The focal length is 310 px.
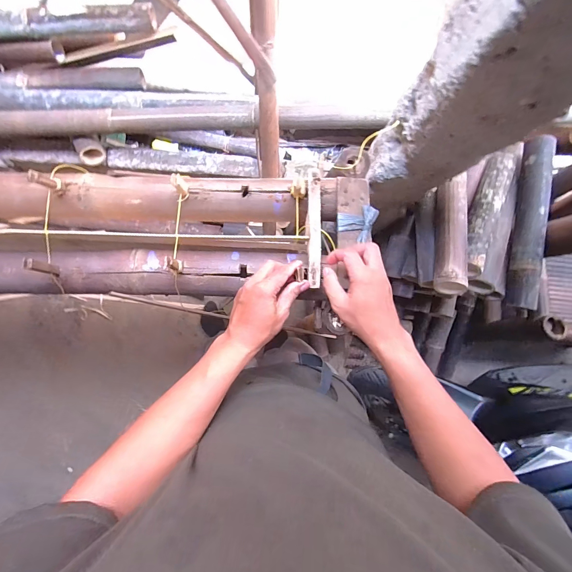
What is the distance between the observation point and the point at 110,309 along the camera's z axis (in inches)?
56.49

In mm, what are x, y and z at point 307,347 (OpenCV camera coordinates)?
(57, 166, 844)

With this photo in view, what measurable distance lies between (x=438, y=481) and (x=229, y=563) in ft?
0.915

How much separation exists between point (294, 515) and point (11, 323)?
1.717 metres

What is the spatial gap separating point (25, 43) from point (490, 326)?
1.943 meters

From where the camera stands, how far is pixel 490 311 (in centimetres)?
127.6

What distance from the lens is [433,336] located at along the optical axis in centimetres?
136.0

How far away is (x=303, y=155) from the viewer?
173.4 cm

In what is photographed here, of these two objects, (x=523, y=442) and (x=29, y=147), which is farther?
(x=29, y=147)

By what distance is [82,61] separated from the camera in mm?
1051

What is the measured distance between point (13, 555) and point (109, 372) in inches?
57.58

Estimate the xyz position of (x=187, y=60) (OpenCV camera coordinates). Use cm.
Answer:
(-39.2, -89.9, 124.7)

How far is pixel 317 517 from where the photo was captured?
0.220 metres

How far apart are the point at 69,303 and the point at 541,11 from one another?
5.444ft

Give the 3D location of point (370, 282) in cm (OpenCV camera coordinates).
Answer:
(10.8, -0.4, 40.0)

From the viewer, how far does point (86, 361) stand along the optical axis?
1490mm

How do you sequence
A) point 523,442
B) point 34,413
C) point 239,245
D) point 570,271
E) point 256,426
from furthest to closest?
point 34,413 > point 570,271 > point 523,442 > point 239,245 > point 256,426

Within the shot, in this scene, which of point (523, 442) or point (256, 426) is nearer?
point (256, 426)

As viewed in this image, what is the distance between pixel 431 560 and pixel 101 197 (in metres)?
0.574

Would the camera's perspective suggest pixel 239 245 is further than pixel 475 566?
Yes

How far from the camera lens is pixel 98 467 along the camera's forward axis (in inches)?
12.80

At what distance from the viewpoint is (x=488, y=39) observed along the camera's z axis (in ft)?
1.106

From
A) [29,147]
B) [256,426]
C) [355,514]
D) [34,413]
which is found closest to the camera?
[355,514]
